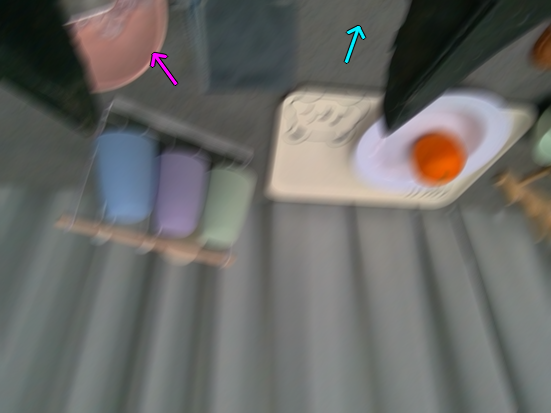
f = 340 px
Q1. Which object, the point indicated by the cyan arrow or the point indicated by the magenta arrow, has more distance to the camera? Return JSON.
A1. {"value": "point indicated by the cyan arrow"}

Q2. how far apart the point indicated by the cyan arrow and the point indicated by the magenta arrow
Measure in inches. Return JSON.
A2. {"value_in": 9.0}

